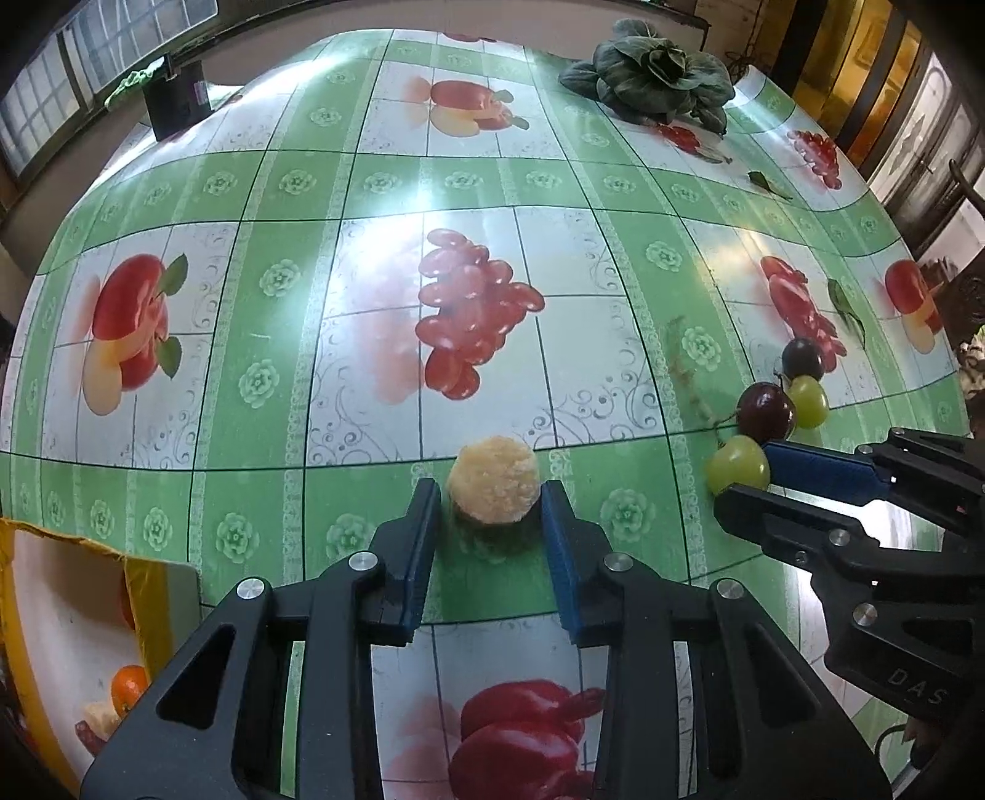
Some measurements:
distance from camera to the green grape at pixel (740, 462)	5 in
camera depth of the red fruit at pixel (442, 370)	6 in
